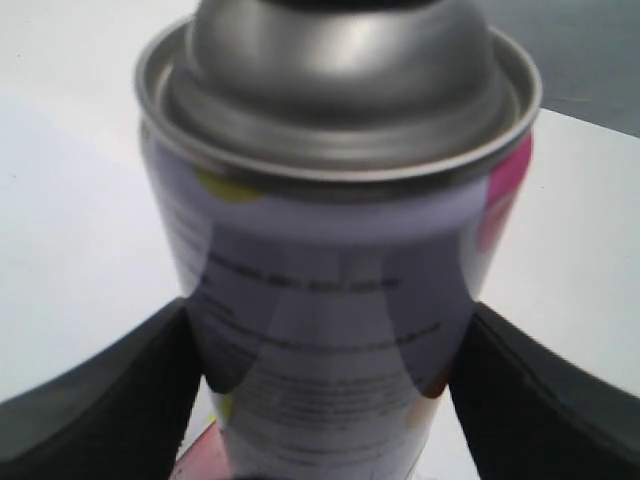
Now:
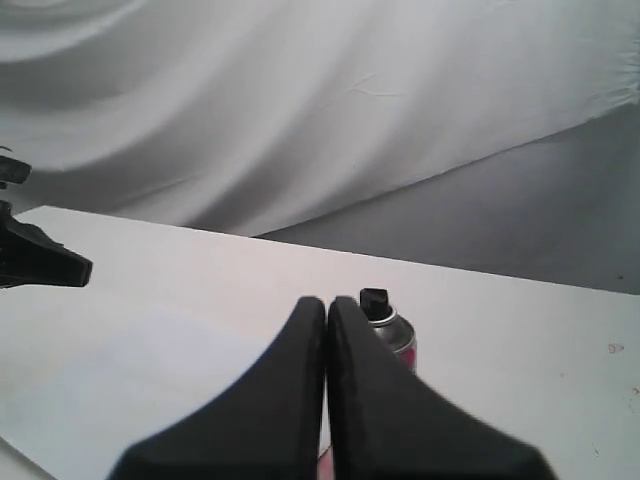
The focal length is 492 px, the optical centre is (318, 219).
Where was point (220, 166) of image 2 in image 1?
out of view
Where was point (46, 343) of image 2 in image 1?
out of view
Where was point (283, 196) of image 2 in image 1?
out of view
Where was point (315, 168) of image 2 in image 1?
out of view
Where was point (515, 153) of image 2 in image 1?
out of view
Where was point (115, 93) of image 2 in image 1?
out of view
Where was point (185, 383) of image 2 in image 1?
out of view
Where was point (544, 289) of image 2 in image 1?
[617, 147]
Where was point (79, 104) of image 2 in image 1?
out of view
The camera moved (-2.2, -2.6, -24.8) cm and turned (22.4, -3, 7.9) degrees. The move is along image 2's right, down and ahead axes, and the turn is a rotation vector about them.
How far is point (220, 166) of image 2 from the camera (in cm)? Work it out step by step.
Same point in image 1: out of view, so can't triangulate
Estimated depth ≈ 112.3 cm
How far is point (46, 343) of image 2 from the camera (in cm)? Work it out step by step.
Same point in image 1: out of view, so can't triangulate
Estimated depth ≈ 59.7 cm
